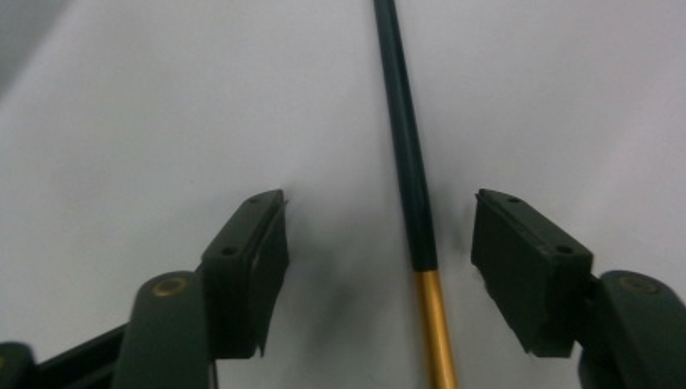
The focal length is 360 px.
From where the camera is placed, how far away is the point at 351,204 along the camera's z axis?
11.1 cm

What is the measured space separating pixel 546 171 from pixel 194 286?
0.352 feet

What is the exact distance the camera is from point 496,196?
8.6cm

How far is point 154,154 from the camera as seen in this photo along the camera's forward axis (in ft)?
0.35

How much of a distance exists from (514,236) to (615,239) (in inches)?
2.69

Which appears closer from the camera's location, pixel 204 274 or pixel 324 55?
pixel 204 274

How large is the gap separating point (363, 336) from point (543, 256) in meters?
0.06

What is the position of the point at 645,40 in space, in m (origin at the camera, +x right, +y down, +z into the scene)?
(0.099, -0.050, 0.117)

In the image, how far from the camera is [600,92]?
0.380 ft

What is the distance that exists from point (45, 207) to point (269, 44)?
0.266 feet

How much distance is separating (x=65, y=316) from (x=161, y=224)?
3.8cm

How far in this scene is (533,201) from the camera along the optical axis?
4.50 inches

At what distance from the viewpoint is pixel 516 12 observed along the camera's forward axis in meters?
0.11

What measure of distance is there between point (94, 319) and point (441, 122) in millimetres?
119

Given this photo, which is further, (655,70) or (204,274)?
(655,70)

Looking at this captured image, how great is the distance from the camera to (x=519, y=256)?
0.237 feet

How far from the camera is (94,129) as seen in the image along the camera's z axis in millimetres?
106

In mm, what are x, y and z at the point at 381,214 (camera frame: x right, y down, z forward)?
(12, 6, 111)

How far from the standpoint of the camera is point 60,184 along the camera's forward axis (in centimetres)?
10.5

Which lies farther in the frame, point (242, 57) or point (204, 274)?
point (242, 57)

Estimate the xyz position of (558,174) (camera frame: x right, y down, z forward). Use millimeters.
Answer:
(69, -6, 115)
